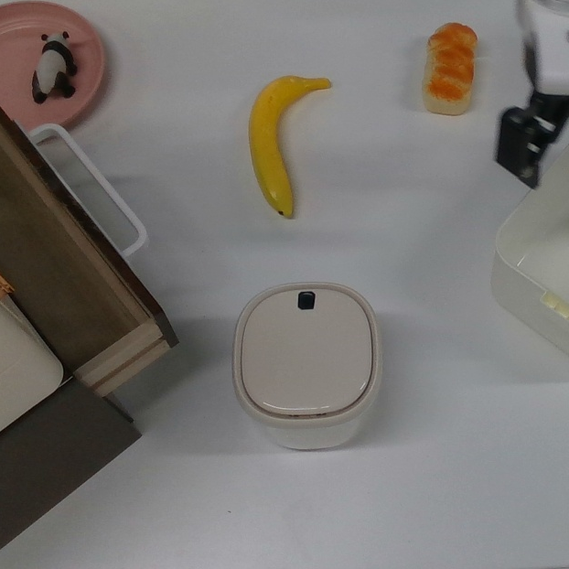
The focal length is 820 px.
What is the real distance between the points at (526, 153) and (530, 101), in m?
0.042
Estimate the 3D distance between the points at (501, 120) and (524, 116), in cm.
1.9
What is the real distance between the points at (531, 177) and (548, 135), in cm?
5.4
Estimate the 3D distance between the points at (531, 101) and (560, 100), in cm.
2.3
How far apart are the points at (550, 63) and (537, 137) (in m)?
0.141
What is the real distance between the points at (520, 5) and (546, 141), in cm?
13.1
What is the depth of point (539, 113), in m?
0.655
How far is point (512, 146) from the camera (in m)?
0.663
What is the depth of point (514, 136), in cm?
65.2
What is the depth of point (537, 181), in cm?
72.3
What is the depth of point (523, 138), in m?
0.648
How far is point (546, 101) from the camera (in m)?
0.646
